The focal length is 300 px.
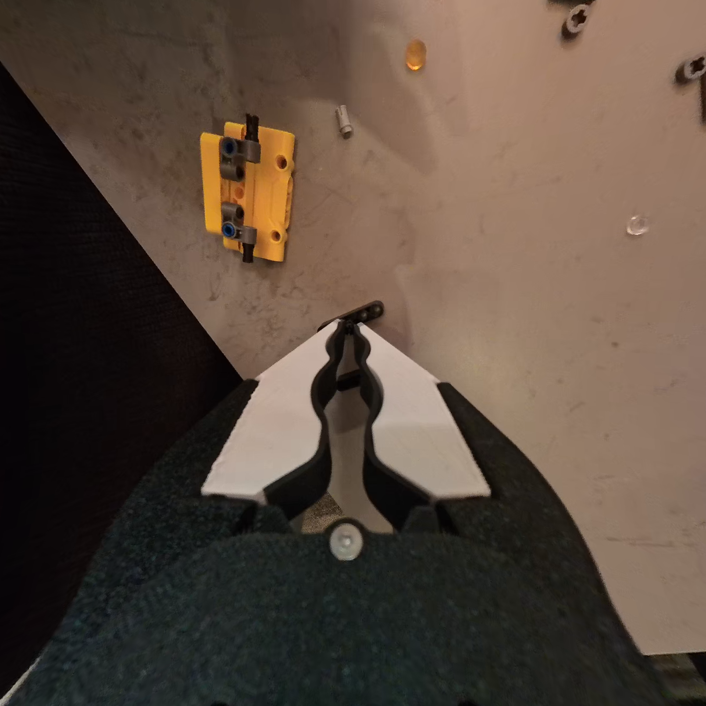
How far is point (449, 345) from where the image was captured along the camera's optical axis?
166 mm

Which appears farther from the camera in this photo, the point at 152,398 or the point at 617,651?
the point at 152,398

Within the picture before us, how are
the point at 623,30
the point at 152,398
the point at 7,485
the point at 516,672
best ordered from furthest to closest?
the point at 152,398, the point at 7,485, the point at 623,30, the point at 516,672

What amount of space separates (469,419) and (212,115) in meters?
0.173

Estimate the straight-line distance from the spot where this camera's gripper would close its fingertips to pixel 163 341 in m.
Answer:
0.132

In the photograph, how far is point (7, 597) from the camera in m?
0.140

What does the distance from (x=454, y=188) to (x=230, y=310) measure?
13.8cm

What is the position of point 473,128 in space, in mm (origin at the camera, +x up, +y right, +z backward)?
(96, 51, -126)

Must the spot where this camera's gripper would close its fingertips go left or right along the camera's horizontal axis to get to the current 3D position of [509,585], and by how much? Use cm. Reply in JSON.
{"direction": "right", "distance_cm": 2.5}

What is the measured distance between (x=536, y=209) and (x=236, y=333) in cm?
17.2

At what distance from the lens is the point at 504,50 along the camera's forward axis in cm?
11.5

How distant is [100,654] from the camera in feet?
0.132

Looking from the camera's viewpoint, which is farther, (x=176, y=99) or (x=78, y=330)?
(x=78, y=330)

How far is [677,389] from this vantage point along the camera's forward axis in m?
0.156

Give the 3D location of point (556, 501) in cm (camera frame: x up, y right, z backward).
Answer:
(-3.1, 4.3, -6.2)

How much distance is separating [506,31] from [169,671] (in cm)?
19.8

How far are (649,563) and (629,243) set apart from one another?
223 millimetres

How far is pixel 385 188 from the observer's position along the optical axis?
14.1 cm

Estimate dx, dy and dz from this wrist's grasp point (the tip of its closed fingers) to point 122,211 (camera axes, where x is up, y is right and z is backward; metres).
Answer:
(0.064, -0.127, -0.011)

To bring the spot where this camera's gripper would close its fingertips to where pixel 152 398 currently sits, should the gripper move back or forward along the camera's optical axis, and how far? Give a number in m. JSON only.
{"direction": "forward", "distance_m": 0.041}

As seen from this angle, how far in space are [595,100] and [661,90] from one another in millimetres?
22

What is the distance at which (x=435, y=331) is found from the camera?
16.4 centimetres

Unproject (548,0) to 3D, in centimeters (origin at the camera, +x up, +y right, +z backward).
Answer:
(12.9, 7.1, -10.8)

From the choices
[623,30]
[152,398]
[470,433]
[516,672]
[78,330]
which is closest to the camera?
[516,672]

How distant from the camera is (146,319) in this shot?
0.188 m

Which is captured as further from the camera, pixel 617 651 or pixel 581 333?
pixel 581 333

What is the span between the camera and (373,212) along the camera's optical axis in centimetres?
14.6
